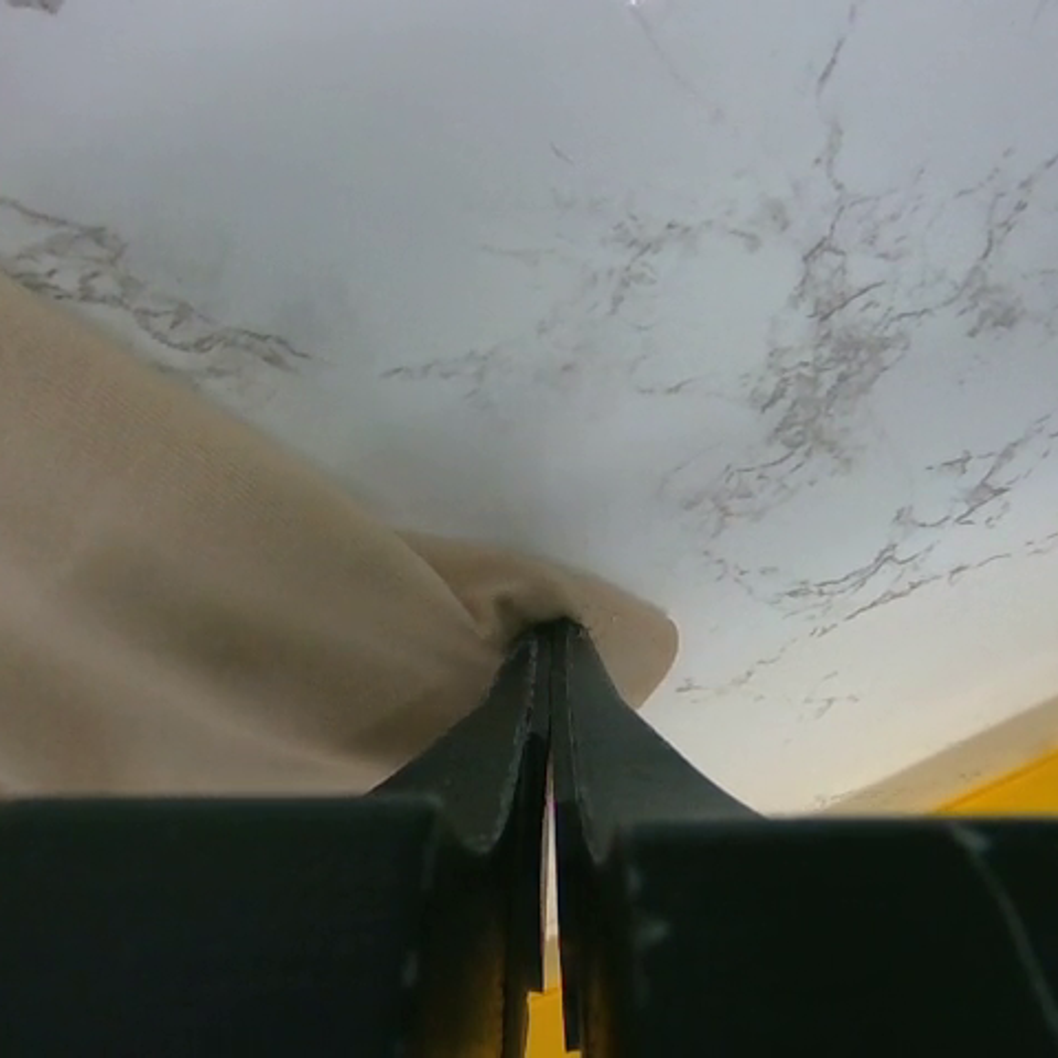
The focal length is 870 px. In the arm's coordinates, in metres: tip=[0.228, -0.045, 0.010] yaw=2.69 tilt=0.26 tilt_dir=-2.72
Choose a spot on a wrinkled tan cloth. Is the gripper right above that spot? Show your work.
Wrinkled tan cloth: pixel (111, 594)
Spot straight below the gripper: (549, 627)
Gap right in the image: about -0.065 m
Gap up in the image: about 0.023 m
Image right, in the arm's axes = (cos(yaw), sin(yaw)) = (cos(2.69), sin(2.69)) = (-0.900, 0.436)
Image up, in the arm's axes = (-sin(yaw), cos(yaw)) = (-0.436, -0.900)
Move = gap right * image right + gap up * image up = -0.065 * (-0.900, 0.436) + 0.023 * (-0.436, -0.900) = (0.048, -0.049) m
Target = tip + move = (0.228, -0.045) + (0.048, -0.049) = (0.276, -0.094) m
Distance to move = sqrt(0.048^2 + (-0.049)^2) = 0.069 m
Lined up (within 0.02 m)? 0.069 >= 0.02, so no
